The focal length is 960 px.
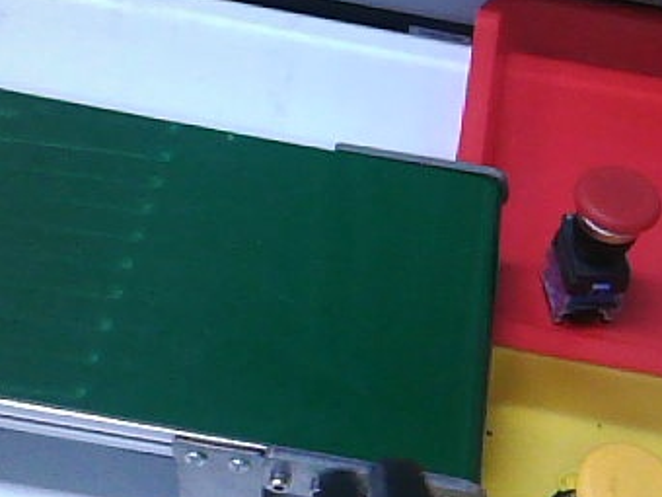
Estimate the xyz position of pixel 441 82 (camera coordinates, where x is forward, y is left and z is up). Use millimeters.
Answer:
(561, -64, 97)

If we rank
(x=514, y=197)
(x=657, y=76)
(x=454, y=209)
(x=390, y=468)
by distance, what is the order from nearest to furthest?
(x=390, y=468) < (x=454, y=209) < (x=514, y=197) < (x=657, y=76)

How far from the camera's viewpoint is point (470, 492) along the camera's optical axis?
33.5cm

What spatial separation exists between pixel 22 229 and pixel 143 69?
0.186 m

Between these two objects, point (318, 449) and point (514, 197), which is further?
point (514, 197)

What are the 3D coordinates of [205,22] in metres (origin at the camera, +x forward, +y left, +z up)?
(0.578, 0.074, 0.134)

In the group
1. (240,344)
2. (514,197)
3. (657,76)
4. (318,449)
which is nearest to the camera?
(318,449)

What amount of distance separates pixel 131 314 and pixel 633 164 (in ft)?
0.995

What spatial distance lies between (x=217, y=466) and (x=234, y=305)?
0.063 meters

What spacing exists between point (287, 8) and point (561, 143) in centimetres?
18.8

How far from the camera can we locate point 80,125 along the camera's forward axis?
0.424 meters

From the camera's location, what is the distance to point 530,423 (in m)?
0.429

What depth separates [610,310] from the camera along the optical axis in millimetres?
451

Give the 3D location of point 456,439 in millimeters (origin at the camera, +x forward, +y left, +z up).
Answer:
(346, -46, -70)

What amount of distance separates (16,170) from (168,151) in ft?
0.205

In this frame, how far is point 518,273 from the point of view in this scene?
18.80 inches

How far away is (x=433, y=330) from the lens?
37.4 cm

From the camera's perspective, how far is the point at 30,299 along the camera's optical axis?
36.9 centimetres

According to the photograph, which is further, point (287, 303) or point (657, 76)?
point (657, 76)

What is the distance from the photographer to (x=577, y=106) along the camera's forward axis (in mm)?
557

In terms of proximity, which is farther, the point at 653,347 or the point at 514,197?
the point at 514,197

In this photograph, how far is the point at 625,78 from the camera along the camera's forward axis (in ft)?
1.878

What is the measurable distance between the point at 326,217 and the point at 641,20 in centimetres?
25.8
